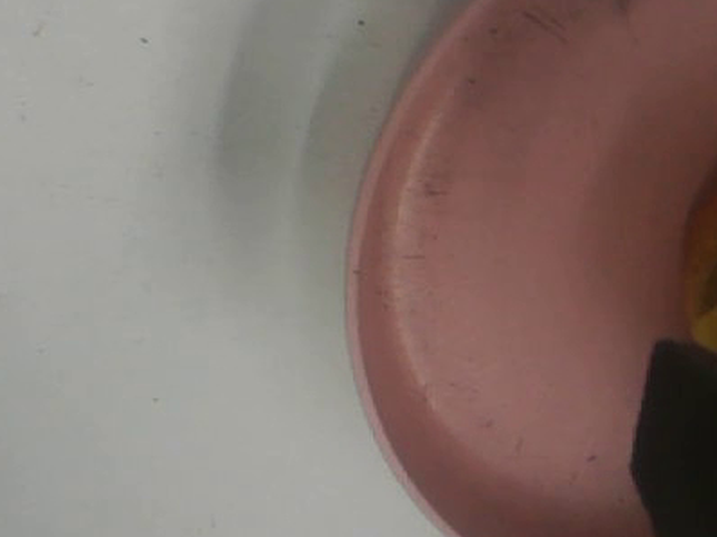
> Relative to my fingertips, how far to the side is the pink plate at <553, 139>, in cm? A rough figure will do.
My estimate is 7 cm right.
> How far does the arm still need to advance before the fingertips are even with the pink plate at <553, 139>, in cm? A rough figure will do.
Looks like 13 cm.
